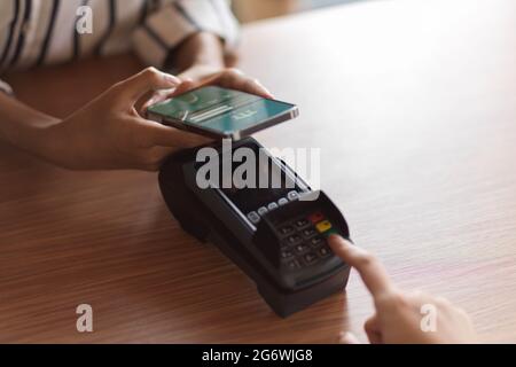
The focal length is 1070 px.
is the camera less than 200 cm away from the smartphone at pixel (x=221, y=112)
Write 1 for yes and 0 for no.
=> 1
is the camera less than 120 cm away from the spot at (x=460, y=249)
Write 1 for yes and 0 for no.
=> 1
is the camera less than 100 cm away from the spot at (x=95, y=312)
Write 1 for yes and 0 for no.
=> 1
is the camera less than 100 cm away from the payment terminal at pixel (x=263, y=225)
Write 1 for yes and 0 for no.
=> 1
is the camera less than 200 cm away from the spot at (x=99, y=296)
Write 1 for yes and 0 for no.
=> 1
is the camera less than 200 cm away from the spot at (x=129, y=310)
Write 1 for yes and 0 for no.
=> 1
